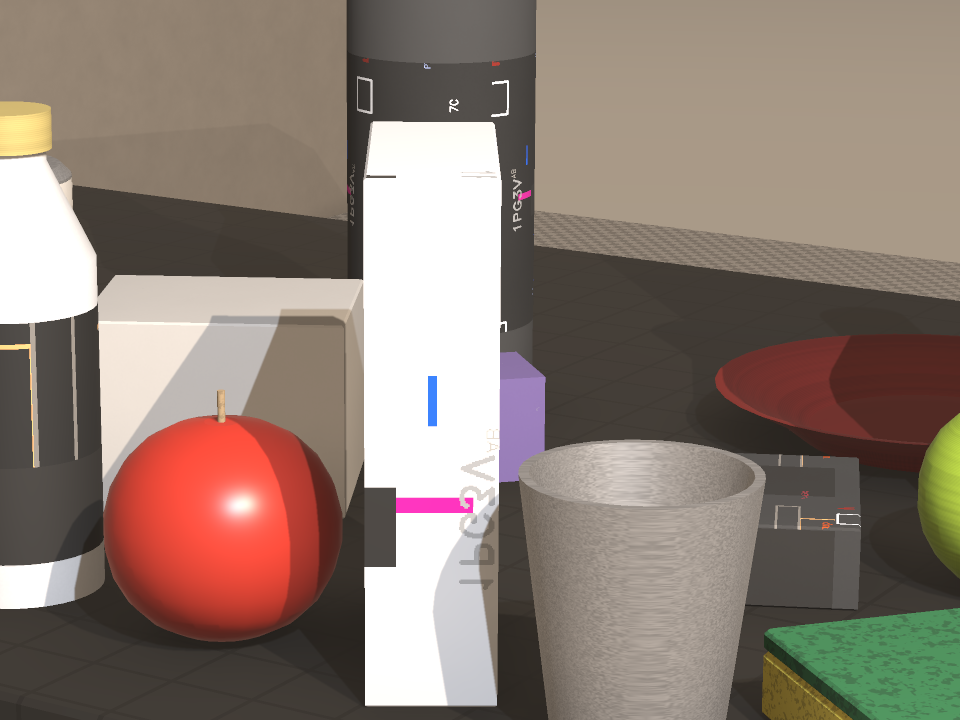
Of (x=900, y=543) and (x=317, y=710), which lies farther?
(x=900, y=543)

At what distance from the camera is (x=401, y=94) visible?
3.758 ft

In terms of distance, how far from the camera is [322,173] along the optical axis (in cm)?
612.2

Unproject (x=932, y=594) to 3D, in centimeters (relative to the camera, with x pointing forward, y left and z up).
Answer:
(98.7, -15.3, -7.9)

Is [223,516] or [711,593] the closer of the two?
[711,593]

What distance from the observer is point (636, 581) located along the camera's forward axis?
31.73 inches

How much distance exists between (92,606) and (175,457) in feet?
0.28

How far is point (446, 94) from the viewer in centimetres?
114.2

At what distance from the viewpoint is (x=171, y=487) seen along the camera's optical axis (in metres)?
0.91

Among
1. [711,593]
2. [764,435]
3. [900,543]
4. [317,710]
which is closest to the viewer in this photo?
[711,593]

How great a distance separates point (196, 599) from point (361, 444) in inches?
8.94

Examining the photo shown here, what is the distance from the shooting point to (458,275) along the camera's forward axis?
848mm

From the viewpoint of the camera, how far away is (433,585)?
2.858 ft

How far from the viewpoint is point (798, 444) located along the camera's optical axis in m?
1.17

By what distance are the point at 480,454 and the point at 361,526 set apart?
0.664 ft

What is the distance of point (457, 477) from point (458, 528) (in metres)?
0.02

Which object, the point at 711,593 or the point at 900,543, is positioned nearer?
the point at 711,593

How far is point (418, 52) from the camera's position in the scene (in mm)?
1139

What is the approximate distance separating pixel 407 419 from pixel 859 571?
22.2 centimetres

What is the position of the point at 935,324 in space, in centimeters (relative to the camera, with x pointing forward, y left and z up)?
(136.6, -21.3, 1.7)

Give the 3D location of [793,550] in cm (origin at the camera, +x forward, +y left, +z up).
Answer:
(96.6, -10.4, -6.3)

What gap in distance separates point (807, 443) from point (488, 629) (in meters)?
0.32

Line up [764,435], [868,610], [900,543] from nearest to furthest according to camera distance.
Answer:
[868,610] < [900,543] < [764,435]
